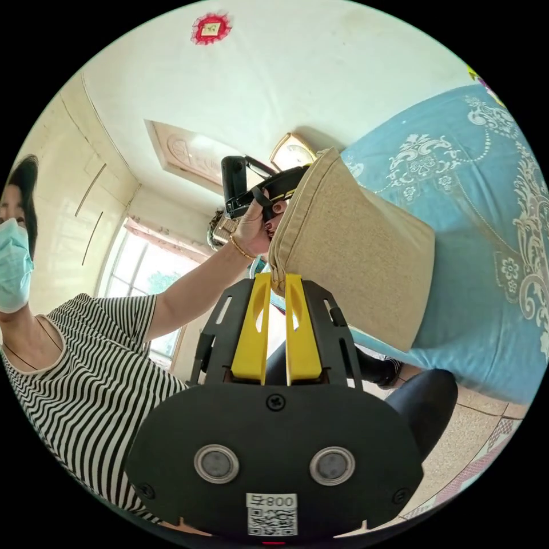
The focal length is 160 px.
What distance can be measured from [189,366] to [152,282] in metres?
1.815

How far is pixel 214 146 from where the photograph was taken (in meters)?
1.103

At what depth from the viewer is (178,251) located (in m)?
2.513

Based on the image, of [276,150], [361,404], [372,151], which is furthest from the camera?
[276,150]

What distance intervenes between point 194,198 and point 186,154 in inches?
37.71

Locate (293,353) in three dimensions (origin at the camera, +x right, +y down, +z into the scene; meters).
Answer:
(0.008, 0.032, 0.067)

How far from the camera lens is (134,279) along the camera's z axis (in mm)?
2489

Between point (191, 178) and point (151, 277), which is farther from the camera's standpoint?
point (151, 277)

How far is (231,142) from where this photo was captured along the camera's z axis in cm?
94.5

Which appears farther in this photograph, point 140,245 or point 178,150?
point 140,245

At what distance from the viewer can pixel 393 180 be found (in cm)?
33.3

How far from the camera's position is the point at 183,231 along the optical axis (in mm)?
2555

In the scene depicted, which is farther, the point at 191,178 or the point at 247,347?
the point at 191,178

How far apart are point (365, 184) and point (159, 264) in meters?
3.314

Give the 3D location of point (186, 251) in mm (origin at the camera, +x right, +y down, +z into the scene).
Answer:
(-1559, -509, 2573)

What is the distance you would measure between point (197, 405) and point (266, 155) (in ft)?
4.442

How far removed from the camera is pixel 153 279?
2.608 meters

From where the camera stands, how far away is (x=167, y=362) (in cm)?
263.6

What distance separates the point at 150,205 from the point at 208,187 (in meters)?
1.611

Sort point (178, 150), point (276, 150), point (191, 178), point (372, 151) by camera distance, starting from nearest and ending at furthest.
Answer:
point (372, 151)
point (276, 150)
point (178, 150)
point (191, 178)

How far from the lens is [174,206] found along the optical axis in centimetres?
246.5

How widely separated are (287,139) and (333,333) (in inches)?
43.31

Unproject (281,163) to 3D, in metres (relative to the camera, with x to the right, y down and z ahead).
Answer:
(0.044, -0.817, 0.949)
